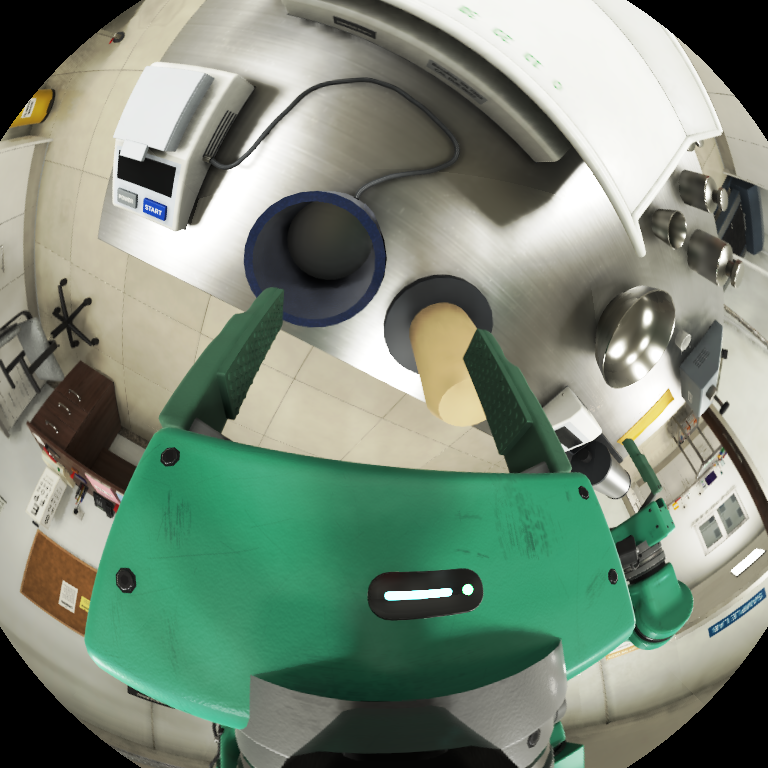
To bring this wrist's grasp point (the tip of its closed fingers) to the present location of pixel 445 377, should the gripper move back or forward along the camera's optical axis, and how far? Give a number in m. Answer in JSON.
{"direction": "forward", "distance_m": 0.093}

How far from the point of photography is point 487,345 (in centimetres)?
13.2

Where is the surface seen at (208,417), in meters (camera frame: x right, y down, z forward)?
(-0.054, 0.010, 0.072)

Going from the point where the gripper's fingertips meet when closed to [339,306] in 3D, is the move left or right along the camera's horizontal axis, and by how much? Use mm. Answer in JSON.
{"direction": "left", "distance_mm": 38}

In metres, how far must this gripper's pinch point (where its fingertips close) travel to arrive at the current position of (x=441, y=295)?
0.204

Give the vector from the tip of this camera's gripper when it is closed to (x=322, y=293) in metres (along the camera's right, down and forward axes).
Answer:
(-0.063, -0.064, 0.131)

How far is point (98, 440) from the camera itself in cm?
127.3

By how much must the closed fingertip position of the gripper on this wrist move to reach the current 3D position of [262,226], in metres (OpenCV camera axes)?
(-0.091, -0.088, 0.028)

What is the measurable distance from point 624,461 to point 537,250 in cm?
418.0

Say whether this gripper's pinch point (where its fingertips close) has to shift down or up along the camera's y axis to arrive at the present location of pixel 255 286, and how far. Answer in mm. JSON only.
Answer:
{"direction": "up", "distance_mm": 50}

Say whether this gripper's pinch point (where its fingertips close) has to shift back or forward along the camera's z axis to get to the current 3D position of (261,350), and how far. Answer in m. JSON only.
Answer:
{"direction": "back", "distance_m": 0.035}

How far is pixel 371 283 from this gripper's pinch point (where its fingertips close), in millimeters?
83

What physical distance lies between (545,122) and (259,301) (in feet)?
1.015

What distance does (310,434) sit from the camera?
1795mm

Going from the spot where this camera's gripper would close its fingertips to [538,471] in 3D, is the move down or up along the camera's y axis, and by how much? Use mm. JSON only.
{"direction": "down", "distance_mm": 61}

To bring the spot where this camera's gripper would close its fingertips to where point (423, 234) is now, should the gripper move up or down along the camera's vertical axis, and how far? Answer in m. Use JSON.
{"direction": "up", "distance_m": 0.140}

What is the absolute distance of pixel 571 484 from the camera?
56 mm

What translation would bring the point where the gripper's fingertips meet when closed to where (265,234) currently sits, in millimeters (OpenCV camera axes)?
(-98, -94, 50)

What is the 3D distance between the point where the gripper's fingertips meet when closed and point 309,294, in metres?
0.156

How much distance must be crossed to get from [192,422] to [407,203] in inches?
11.68
